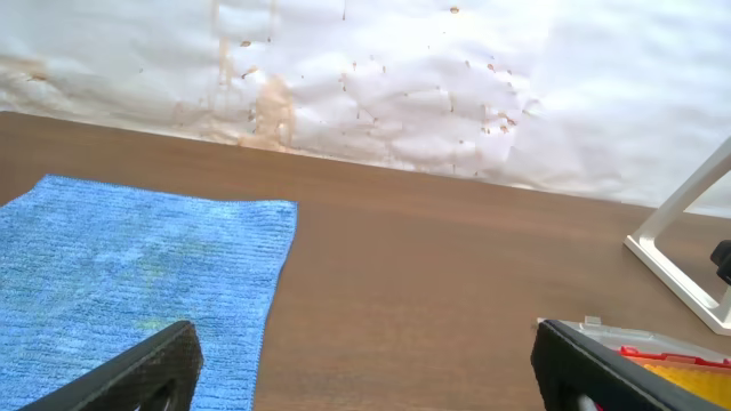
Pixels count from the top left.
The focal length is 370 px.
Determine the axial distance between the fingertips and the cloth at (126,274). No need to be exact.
about 182 millimetres

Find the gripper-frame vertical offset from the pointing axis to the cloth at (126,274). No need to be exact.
down 126 millimetres

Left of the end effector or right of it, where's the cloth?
left

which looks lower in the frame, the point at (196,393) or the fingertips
the point at (196,393)

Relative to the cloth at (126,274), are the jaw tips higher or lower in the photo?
lower

